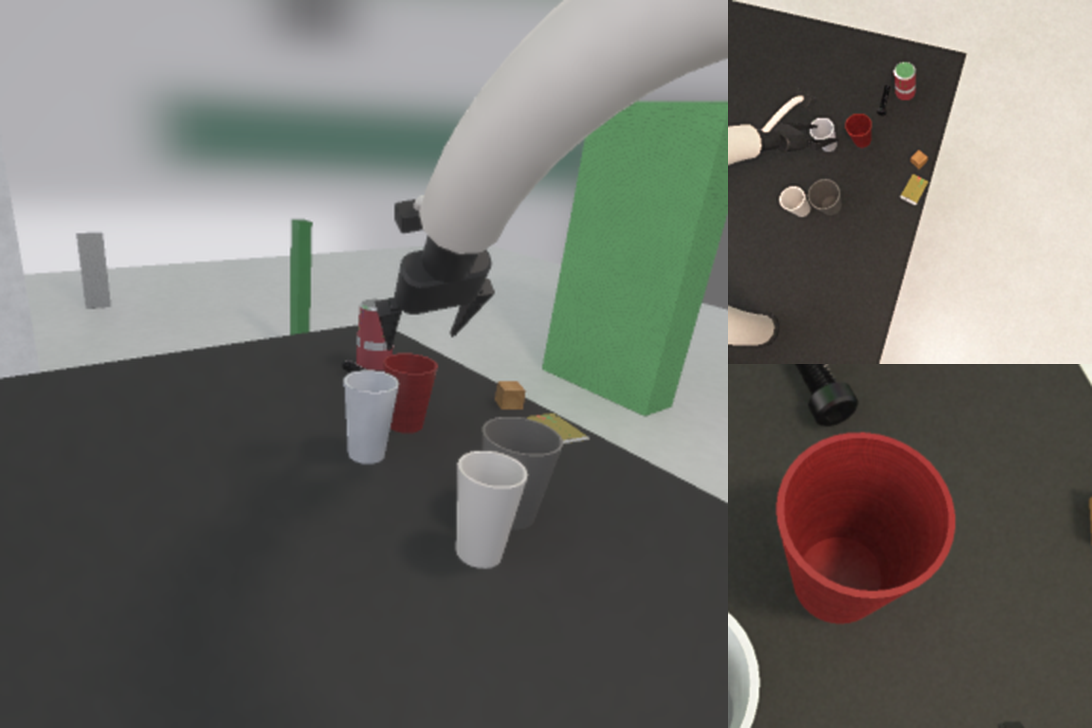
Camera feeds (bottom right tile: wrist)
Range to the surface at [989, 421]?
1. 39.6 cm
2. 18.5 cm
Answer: 1.
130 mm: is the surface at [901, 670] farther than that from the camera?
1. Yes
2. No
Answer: 1.
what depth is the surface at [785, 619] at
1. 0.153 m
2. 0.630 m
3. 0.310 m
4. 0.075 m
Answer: 3.
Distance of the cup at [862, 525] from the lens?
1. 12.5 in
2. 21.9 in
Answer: 1.
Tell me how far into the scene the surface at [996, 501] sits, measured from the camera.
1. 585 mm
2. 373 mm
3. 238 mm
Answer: 2.
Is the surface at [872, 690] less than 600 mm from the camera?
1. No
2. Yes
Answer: 2.
